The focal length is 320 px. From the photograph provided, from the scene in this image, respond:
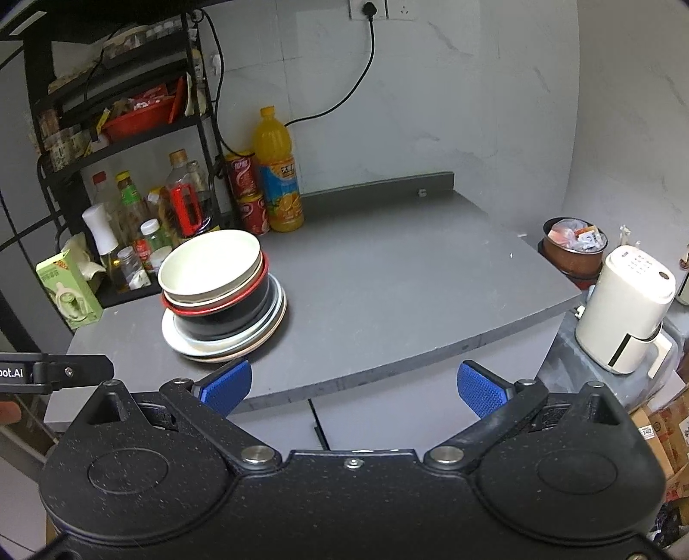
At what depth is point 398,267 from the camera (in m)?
0.558

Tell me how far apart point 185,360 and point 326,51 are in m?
0.665

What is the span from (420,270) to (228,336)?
332 mm

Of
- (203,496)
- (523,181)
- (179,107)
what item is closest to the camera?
(203,496)

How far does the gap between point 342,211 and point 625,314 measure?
0.699 m

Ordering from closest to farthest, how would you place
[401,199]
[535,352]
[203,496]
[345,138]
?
[203,496] < [535,352] < [345,138] < [401,199]

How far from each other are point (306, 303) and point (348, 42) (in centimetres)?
56.8

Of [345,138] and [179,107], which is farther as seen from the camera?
[345,138]

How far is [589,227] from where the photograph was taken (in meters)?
0.782

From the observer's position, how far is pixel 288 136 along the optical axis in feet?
1.959

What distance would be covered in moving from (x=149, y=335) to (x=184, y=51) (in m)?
0.569

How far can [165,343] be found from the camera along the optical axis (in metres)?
0.452

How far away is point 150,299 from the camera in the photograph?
54.9 centimetres

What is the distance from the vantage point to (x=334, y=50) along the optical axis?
1.849 feet

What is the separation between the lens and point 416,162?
0.777 metres

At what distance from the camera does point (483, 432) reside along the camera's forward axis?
0.063 metres

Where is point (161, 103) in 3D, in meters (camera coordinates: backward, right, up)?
(-0.418, -0.342, 0.313)

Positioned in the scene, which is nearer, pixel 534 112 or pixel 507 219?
pixel 534 112

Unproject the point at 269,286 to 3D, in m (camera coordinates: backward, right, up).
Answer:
(-0.463, -0.128, -0.007)

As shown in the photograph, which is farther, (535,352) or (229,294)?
(535,352)

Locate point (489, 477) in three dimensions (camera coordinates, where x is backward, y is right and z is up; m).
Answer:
(-0.047, 0.024, -0.036)

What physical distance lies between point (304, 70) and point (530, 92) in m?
0.653

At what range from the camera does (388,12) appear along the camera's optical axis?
1.729ft
